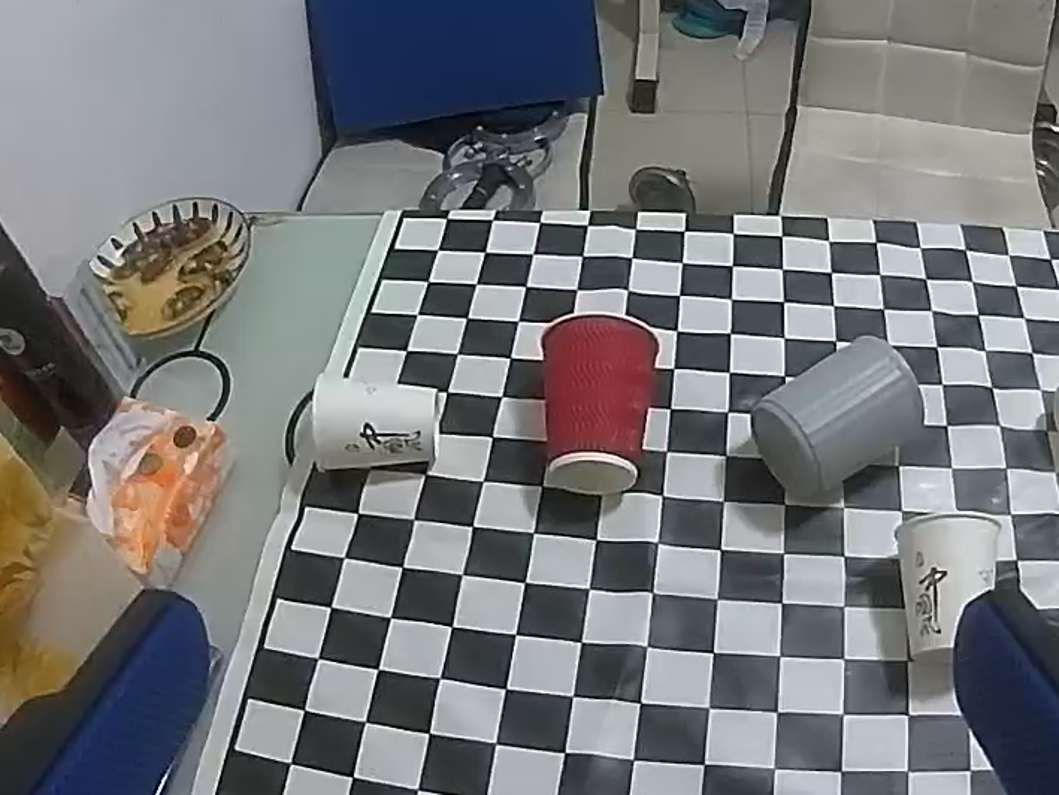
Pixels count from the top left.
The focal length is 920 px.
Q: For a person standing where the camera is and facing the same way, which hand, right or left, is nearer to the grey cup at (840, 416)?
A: right
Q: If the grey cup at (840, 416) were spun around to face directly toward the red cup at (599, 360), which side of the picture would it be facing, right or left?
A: left
